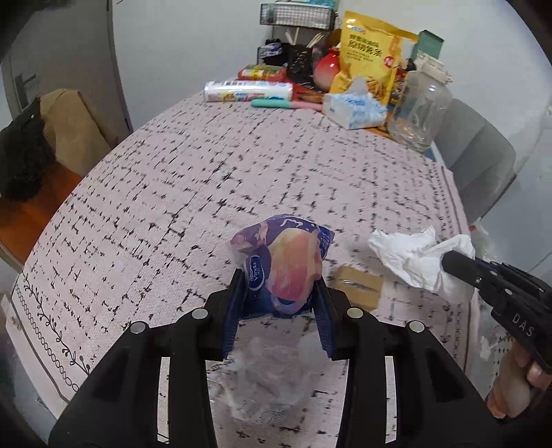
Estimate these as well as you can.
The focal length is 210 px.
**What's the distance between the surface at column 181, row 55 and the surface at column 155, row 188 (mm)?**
About 1080 mm.

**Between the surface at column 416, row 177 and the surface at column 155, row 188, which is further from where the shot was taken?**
The surface at column 416, row 177.

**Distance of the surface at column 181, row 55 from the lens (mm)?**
About 809 mm.

